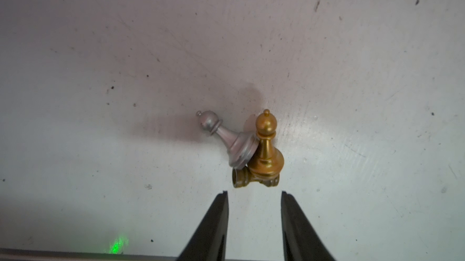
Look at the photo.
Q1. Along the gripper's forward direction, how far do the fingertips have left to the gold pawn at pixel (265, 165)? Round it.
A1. Around 0.02 meters

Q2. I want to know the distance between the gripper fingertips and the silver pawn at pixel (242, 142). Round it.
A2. Around 0.03 meters

